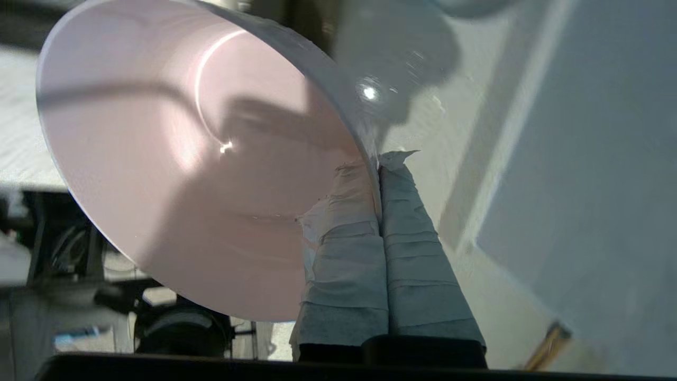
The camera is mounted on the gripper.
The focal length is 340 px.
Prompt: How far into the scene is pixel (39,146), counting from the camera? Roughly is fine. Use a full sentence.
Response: From the viewpoint of this photo, pixel (39,146) is 25 centimeters away.

